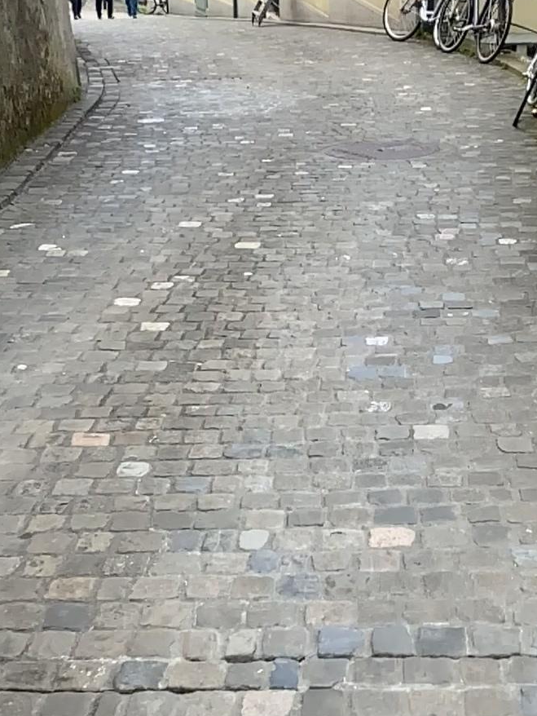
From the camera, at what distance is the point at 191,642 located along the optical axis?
2607 mm

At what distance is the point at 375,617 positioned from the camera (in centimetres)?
265

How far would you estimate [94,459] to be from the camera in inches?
137

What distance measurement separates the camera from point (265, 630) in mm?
2631

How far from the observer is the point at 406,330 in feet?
14.3

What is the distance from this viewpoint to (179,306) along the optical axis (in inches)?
186

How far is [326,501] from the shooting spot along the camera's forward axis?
3.16 meters

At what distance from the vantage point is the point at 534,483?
318cm
